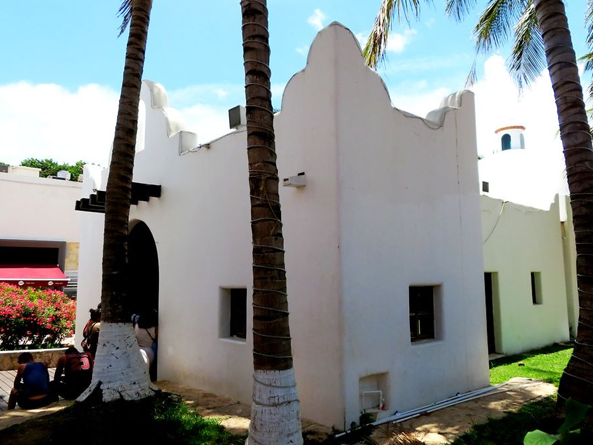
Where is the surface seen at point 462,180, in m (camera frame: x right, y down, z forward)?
(3.15, -0.80, 9.01)

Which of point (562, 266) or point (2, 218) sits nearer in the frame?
point (562, 266)

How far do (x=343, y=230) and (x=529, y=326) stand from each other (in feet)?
30.6

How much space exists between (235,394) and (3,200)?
1854cm

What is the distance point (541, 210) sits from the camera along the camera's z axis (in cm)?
1476

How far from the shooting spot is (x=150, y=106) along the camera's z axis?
11.3 m

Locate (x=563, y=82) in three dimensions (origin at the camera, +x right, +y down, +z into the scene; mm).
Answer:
(3402, -1784, 6031)

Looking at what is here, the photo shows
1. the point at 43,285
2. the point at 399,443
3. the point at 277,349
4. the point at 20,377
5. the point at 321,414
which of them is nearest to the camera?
the point at 277,349

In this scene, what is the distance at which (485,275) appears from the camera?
1273cm

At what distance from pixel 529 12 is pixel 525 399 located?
817 centimetres

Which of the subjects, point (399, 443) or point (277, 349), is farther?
point (399, 443)

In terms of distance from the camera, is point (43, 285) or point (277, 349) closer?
point (277, 349)

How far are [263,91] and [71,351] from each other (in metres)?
6.43

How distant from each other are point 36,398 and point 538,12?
957cm

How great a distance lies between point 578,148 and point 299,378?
16.2 ft

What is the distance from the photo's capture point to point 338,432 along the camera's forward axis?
21.0 feet

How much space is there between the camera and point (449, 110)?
8935 mm

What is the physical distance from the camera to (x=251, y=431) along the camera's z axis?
457 centimetres

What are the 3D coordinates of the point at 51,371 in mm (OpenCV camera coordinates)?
(-5921, 3615, 11761)

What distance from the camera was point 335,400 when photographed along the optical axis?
659cm

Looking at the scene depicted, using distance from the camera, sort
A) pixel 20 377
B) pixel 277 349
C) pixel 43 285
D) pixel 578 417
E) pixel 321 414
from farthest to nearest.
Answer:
pixel 43 285, pixel 20 377, pixel 321 414, pixel 277 349, pixel 578 417

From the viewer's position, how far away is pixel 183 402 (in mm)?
8063

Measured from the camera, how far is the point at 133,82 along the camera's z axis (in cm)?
790
